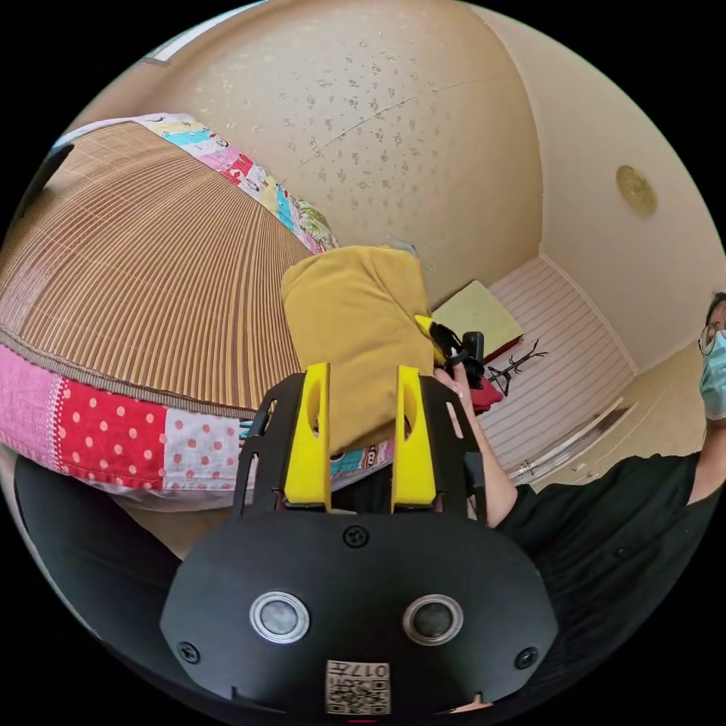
Of the spot at [458, 197] and the spot at [382, 185], nearest the camera position is the spot at [382, 185].
The 3D distance between the spot at [507, 343] and the spot at [247, 364] comes to 9.9 ft.
The spot at [247, 364] sits 1.0 ft from the camera.
